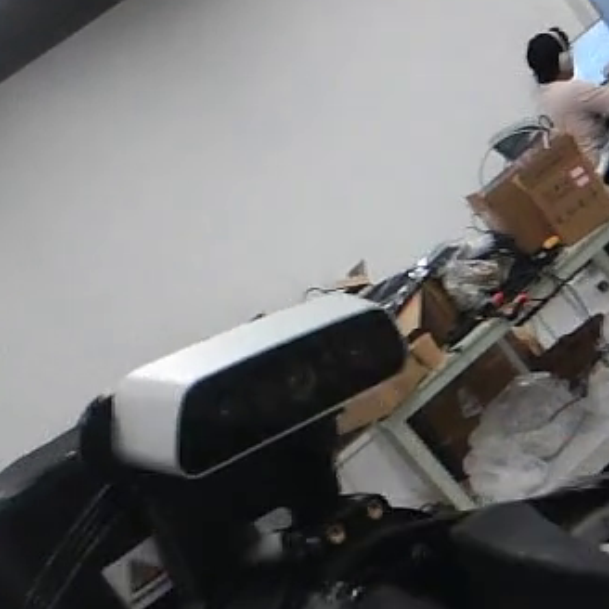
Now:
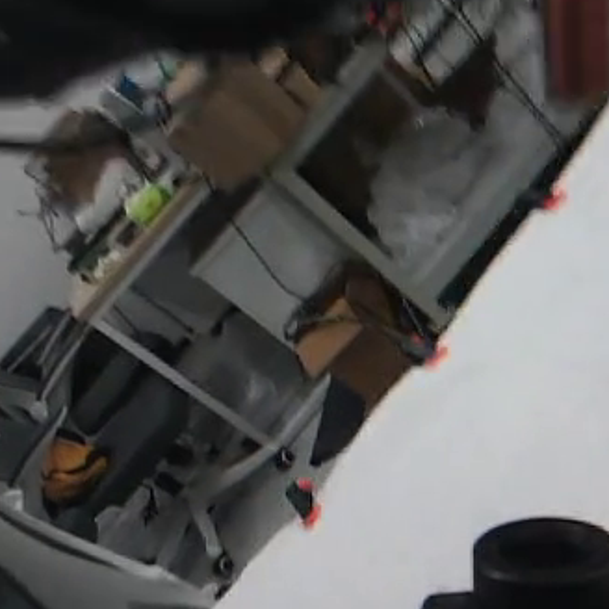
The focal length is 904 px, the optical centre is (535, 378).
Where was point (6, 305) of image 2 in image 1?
hidden
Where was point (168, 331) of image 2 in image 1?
hidden
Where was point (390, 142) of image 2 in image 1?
[494, 398]
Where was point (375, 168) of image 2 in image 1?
[476, 421]
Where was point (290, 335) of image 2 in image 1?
hidden
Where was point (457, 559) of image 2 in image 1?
out of view
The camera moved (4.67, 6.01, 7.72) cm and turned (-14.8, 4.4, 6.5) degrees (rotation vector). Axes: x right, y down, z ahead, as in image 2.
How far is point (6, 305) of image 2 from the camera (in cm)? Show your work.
In image 1: hidden, so can't triangulate
Depth by eye ≈ 403.1 cm
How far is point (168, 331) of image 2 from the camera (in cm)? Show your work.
In image 1: hidden, so can't triangulate
Depth by eye ≈ 433.4 cm
